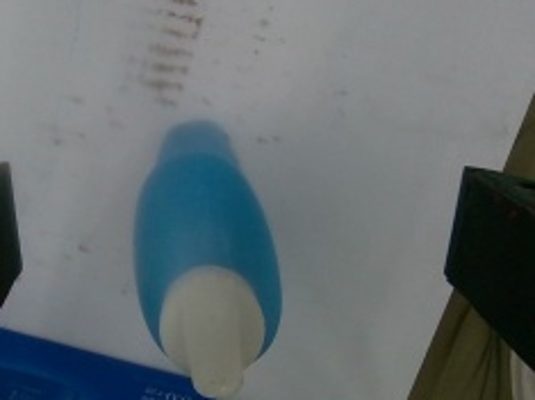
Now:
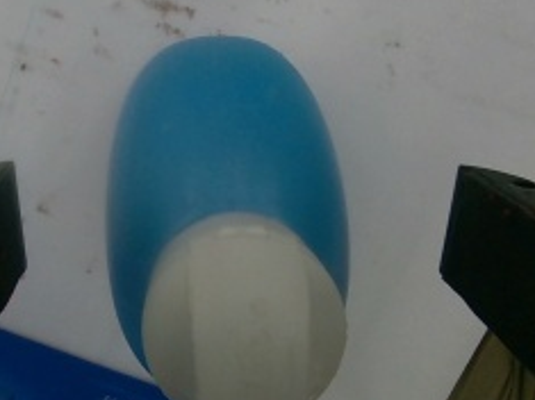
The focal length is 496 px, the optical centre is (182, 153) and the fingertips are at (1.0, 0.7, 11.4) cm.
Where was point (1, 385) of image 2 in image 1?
[68, 386]
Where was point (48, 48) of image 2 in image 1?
[74, 126]
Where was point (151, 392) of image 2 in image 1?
[183, 381]
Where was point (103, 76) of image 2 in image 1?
[119, 142]
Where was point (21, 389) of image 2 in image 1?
[83, 388]
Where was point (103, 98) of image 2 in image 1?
[120, 159]
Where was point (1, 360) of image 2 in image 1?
[64, 367]
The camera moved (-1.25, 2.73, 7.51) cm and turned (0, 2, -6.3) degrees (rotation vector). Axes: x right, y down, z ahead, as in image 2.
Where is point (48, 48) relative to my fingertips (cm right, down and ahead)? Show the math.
In image 1: (74, 126)
Lens distortion: small
Corrected for the turn = (74, 126) rotated by (0, -2, 6.3) degrees = (59, 113)
Disparity in y = 113 − 48 = 65 px
Pixels from centre = 113 − 153 = -40 px
Depth = (focal length × move down − pixels from centre × move ahead) ÷ disparity = (496 × 2.73 − (-40) × 7.51) ÷ 65 = (1354.08 − (-300.4)) ÷ 65 = 1654.48 ÷ 65 = 25.5 cm
Right of the camera = (x − centre x) × depth ÷ focal length = (48 − 182) × 25.5 ÷ 496 = -6.9 cm
Down from the camera = (y − centre y) × depth ÷ focal length = (48 − 153) × 25.5 ÷ 496 = -5.4 cm
From the fingertips = (right, down, depth) − fingertips = (-6.9, -5.4, 25.5) − (1.0, 0.7, 11.4) = (-7.9, -6.1, 14.1) cm
If I closed now, would that point be between the fingertips? no
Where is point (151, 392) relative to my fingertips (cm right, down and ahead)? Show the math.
In image 1: (183, 381)
Lens distortion: small
Corrected for the turn = (183, 381) rotated by (0, -2, 6.3) degrees = (141, 379)
Disparity in y = 379 − 392 = -13 px
Pixels from centre = 379 − 153 = 226 px
Depth = (focal length × move down − pixels from centre × move ahead) ÷ disparity = (496 × 2.73 − 226 × 7.51) ÷ (-13) = (1354.08 − 1697.26) ÷ (-13) = -343.18 ÷ (-13) = 26.4 cm
Right of the camera = (x − centre x) × depth ÷ focal length = (151 − 182) × 26.4 ÷ 496 = -1.6 cm
Down from the camera = (y − centre y) × depth ÷ focal length = (392 − 153) × 26.4 ÷ 496 = 12.7 cm
From the fingertips = (right, down, depth) − fingertips = (-1.6, 12.7, 26.4) − (1.0, 0.7, 11.4) = (-2.6, 12.0, 15.0) cm
If I closed now, would that point be between the fingertips? no
